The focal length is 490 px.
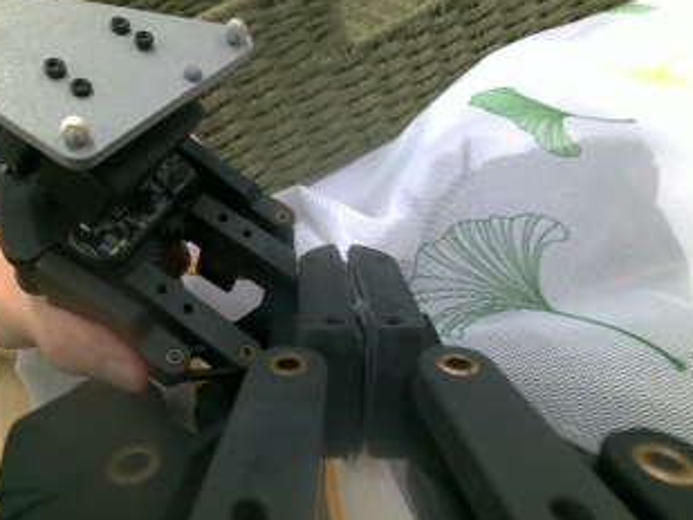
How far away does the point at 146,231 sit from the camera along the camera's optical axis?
0.486ft

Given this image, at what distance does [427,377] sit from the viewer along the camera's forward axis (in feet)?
0.229

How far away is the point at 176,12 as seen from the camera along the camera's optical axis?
17.18 inches

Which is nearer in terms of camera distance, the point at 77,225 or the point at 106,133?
the point at 106,133

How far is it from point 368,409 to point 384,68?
259 millimetres

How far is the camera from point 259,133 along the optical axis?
0.928 feet

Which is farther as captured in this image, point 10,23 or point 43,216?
point 43,216

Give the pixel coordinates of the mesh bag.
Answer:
[552,214]

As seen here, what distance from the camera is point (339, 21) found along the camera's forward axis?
10.58 inches

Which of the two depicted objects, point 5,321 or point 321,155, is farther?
point 321,155

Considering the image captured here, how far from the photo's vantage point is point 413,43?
0.978ft

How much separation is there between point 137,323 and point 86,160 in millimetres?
63

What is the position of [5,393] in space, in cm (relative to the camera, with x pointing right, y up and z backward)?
(-21.3, -8.4, -28.4)

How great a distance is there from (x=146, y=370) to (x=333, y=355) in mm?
98

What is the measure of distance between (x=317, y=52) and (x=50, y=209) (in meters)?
0.184

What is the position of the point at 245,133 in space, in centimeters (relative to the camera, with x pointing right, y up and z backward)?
(-5.9, 7.4, -27.9)

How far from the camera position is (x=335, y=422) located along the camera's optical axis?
7.9 cm

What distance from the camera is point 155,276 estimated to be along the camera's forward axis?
149mm
